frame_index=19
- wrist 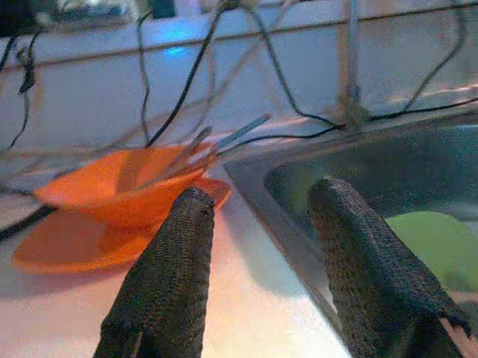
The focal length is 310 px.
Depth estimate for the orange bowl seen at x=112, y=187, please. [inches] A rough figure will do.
15

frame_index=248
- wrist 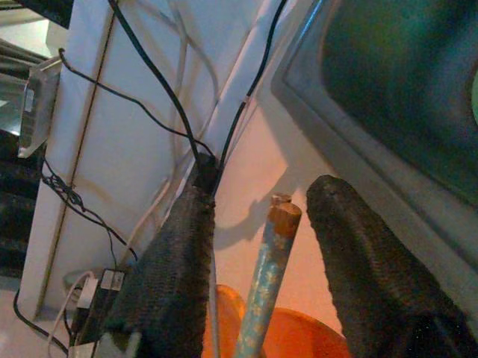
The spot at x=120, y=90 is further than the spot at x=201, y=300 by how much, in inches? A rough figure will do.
13

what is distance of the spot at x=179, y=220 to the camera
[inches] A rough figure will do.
3

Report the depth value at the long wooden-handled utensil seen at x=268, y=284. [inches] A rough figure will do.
4

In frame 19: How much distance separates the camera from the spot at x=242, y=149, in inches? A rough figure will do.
22

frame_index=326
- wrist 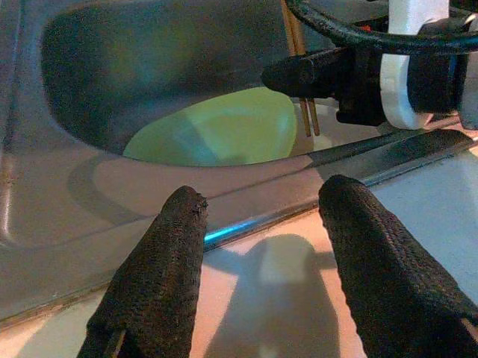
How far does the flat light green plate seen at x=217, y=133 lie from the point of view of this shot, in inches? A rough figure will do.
15

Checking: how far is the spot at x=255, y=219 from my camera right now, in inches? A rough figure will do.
5

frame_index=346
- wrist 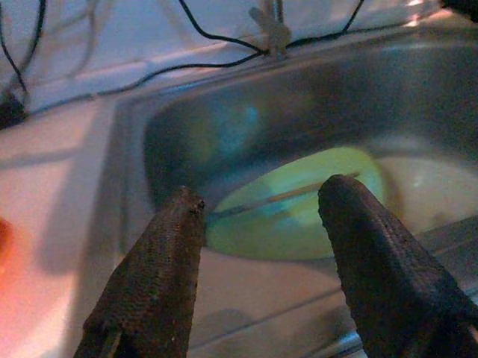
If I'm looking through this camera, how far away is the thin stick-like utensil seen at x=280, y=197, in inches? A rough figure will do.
16

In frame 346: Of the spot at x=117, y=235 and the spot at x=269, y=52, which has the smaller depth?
spot at x=117, y=235

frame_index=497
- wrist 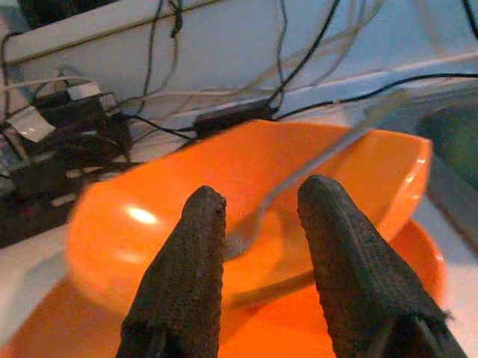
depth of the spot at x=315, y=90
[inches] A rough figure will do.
20

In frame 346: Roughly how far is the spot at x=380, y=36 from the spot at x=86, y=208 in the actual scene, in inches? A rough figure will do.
20

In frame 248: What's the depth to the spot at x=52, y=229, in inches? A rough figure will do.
20

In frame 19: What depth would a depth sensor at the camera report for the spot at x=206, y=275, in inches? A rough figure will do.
3

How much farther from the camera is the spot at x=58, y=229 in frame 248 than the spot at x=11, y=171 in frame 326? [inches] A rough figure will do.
15

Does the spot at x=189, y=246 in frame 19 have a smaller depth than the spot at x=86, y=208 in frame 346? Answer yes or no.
yes

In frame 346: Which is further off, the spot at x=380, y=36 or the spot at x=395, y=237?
spot at x=380, y=36

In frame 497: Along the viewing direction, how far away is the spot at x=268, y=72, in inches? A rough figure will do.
19

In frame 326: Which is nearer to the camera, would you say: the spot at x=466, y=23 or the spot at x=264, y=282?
spot at x=264, y=282

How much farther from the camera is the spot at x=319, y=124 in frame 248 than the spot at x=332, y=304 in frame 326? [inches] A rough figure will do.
6

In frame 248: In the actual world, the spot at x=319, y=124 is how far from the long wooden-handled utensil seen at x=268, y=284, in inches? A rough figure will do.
7

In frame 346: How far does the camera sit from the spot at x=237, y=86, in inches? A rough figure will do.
17

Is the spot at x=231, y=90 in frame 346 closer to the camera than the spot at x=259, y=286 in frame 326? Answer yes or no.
no

